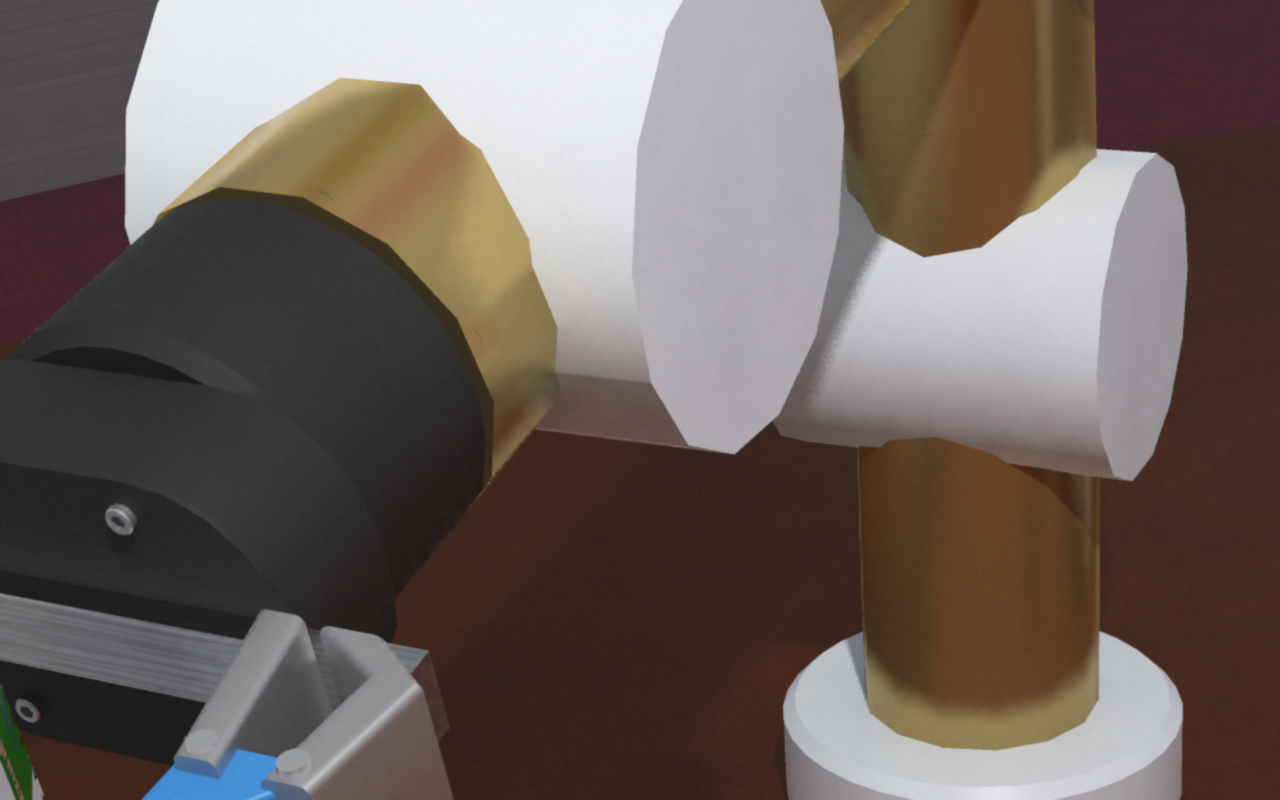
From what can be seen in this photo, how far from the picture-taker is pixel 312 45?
48.0cm

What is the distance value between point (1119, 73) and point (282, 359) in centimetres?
396.3

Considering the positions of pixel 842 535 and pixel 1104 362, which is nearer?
pixel 1104 362

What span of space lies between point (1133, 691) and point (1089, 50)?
0.22 m

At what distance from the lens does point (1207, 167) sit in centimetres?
149.2

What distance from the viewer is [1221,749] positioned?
0.88m

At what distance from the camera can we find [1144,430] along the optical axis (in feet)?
2.62

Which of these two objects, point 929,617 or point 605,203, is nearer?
point 605,203

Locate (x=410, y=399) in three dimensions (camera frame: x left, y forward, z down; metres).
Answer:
(0.037, 0.429, 0.000)

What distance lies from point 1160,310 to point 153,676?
1.522 feet

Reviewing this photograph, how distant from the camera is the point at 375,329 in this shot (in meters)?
0.43

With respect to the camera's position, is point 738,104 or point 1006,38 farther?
point 1006,38

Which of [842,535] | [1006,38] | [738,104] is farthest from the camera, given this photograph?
[842,535]

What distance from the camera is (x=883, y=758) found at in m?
0.82

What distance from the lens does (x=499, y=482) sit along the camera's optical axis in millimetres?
1132

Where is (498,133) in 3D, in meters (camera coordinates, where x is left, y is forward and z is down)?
(0.024, 0.459, -0.046)

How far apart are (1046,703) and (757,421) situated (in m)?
0.34

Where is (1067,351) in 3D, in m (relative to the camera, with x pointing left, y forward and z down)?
(-0.120, 0.747, -0.014)

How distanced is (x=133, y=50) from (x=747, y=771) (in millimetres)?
3297

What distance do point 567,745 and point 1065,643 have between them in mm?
188

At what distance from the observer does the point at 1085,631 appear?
2.700 feet

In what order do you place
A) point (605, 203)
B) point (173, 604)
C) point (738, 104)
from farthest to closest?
point (738, 104)
point (605, 203)
point (173, 604)

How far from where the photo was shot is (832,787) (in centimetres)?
82.4
